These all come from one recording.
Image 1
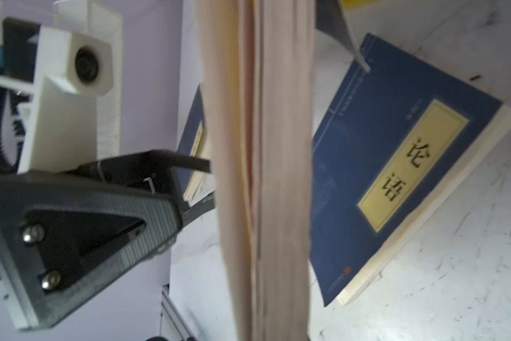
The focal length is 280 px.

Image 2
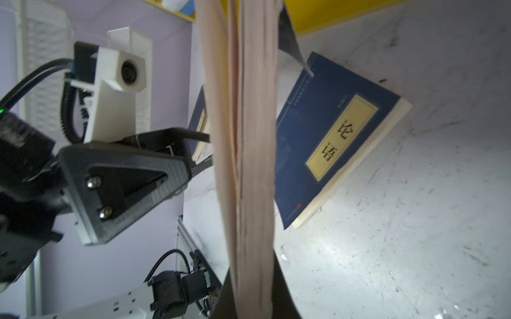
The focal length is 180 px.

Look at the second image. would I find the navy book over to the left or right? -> Right
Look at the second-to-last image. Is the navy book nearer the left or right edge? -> Right
